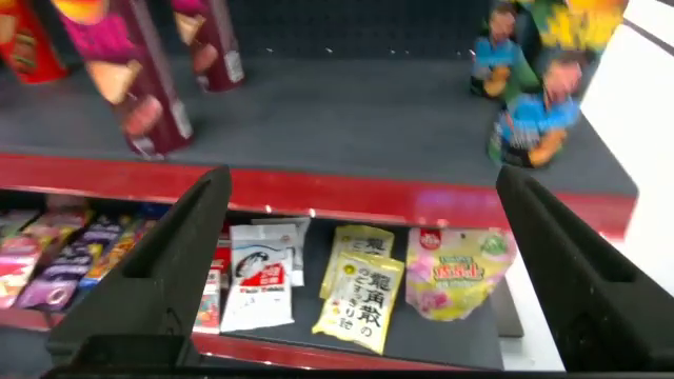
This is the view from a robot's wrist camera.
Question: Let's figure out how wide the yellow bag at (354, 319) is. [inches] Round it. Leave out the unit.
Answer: 5

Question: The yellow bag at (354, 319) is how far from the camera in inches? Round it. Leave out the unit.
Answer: 26

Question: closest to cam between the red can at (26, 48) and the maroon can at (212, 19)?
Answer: maroon can

